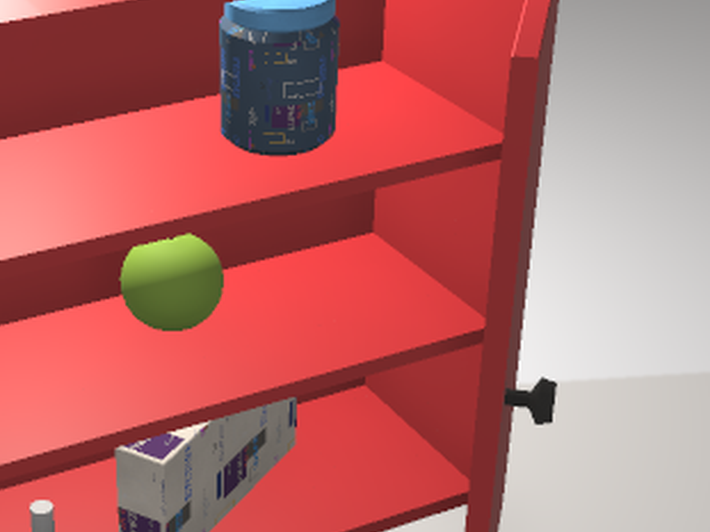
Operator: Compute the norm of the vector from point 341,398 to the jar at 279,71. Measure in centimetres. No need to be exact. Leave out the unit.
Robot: 38
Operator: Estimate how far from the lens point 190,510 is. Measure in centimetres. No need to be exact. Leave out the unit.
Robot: 112
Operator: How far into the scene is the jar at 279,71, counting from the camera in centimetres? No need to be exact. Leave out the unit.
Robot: 102
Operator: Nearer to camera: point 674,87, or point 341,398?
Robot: point 341,398
